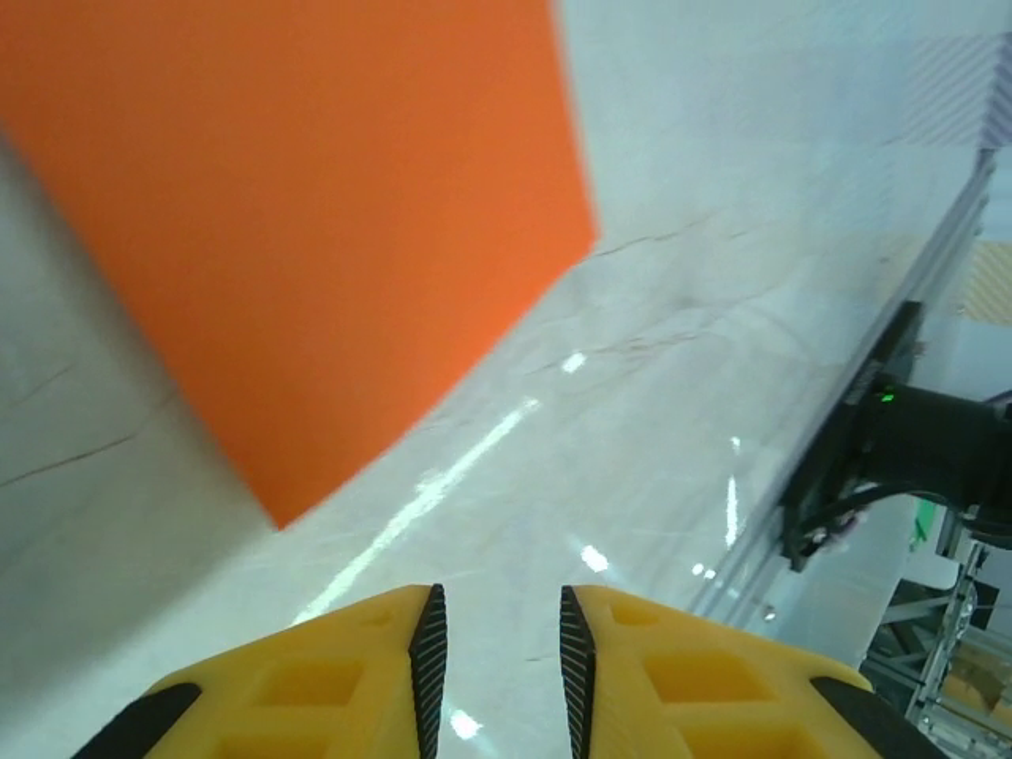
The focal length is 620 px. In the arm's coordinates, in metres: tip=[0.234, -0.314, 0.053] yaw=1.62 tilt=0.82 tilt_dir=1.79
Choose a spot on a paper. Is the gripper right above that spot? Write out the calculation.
Paper: at (315, 207)
Going straight down, the gripper lands at: (360, 526)
Error right in the image ≈ -0.004 m
Error up in the image ≈ 0.058 m
Image right, in the arm's axes = (cos(yaw), sin(yaw)) = (cos(1.62), sin(1.62)) = (-0.049, 0.999)
Image up, in the arm's axes = (-sin(yaw), cos(yaw)) = (-0.999, -0.049)
Move = error right × image right + error up × image up = -0.004 × (-0.049, 0.999) + 0.058 × (-0.999, -0.049) = (-0.058, -0.007) m
Goal = tip + move = (0.234, -0.314) + (-0.058, -0.007) = (0.176, -0.321) m
Distance to move = √((-0.058)² + (-0.007)²) = 0.058 m
Lined up (within 0.02 m)? 0.058 ≥ 0.02, so no
